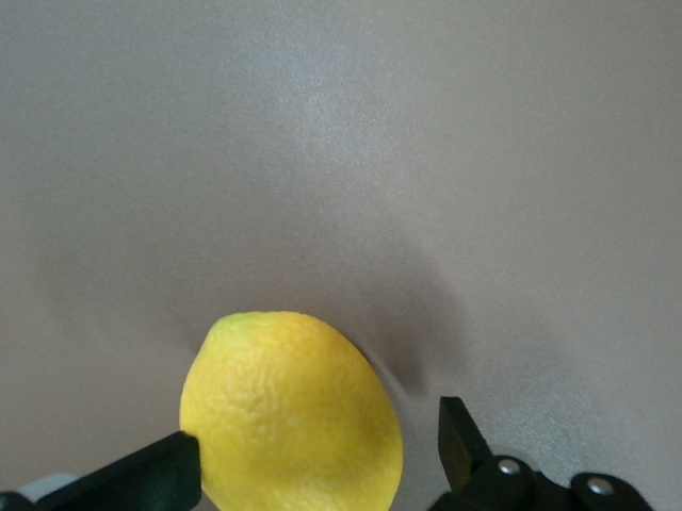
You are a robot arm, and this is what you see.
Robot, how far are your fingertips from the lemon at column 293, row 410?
4.2 centimetres
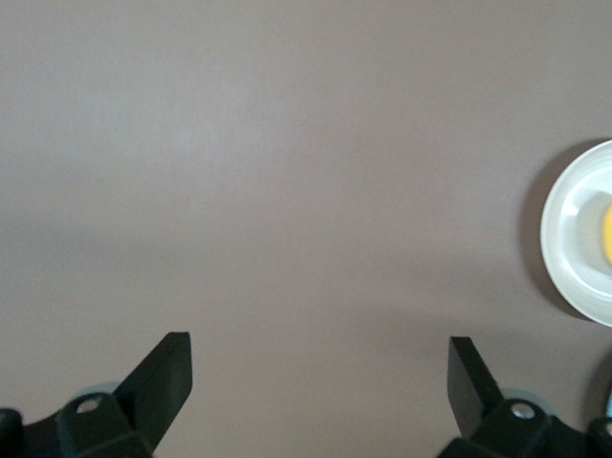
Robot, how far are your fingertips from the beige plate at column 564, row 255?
37.2 centimetres
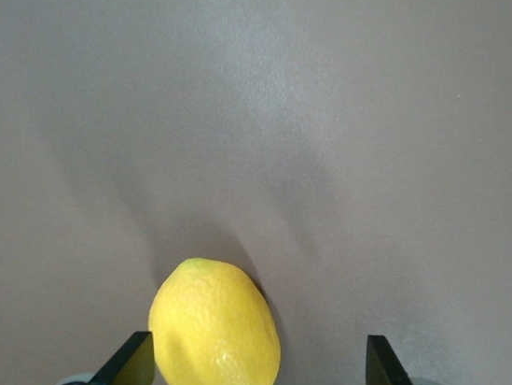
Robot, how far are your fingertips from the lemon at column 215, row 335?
2.3 centimetres
